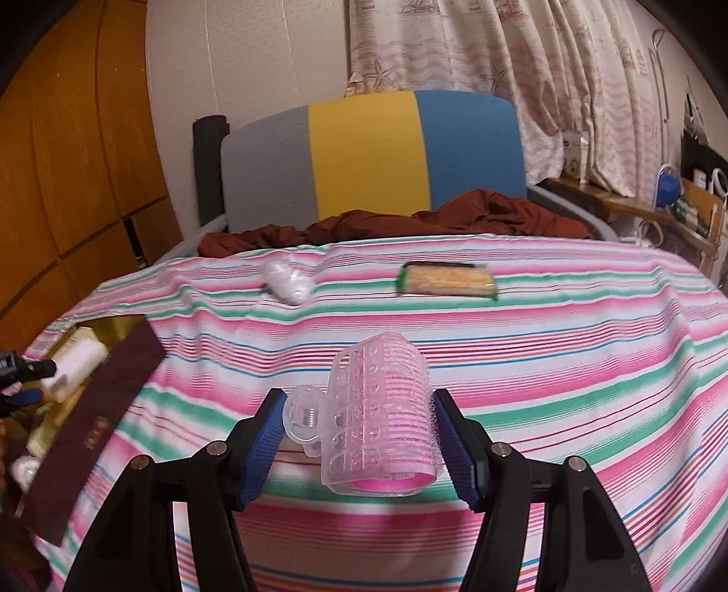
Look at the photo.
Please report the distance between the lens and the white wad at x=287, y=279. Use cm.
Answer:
About 30.5 cm
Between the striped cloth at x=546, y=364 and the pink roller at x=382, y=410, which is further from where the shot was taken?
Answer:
The striped cloth
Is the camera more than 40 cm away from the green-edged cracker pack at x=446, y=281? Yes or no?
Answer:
No
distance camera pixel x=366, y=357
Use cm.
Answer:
About 12.3 cm
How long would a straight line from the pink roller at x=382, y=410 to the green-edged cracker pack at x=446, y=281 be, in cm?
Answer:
About 20.0 cm
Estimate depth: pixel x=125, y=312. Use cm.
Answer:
About 39.1 cm
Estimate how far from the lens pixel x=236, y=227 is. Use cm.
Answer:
About 97.2 cm
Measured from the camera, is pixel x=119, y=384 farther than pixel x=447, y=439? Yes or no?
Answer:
Yes
